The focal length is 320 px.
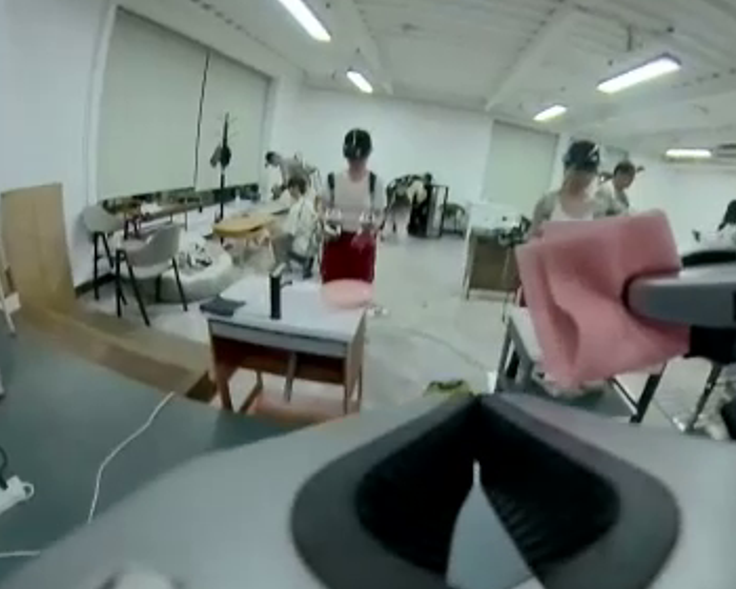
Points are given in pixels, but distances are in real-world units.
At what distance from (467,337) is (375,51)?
12.590 feet

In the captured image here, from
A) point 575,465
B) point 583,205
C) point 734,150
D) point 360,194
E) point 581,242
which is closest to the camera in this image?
point 575,465

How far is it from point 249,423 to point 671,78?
471.4 cm

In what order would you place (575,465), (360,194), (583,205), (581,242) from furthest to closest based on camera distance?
1. (360,194)
2. (583,205)
3. (581,242)
4. (575,465)

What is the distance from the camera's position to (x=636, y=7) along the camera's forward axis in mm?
1159

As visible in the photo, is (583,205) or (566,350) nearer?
(566,350)

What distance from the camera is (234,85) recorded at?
4.375 meters

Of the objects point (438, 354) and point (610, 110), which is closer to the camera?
point (438, 354)

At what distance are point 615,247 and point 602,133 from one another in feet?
18.449

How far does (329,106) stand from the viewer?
5.024 metres

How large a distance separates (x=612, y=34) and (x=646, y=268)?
336.3cm

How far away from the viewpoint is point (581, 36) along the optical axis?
6.230 ft

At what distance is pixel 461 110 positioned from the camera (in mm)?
4432

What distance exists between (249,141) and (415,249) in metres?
3.485

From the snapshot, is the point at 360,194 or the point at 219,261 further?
the point at 219,261

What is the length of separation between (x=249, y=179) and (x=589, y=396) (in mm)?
6006

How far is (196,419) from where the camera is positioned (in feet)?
4.662

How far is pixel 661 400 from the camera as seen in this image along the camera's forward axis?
1.618m

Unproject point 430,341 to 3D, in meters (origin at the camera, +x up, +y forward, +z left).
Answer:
(-0.408, 2.669, -0.507)

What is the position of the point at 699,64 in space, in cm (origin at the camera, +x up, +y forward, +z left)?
(211.7, 137.5, -297.8)

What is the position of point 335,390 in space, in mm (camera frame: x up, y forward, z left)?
(-561, 1932, 201)

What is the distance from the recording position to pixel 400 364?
2386 millimetres

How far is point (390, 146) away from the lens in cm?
502.7
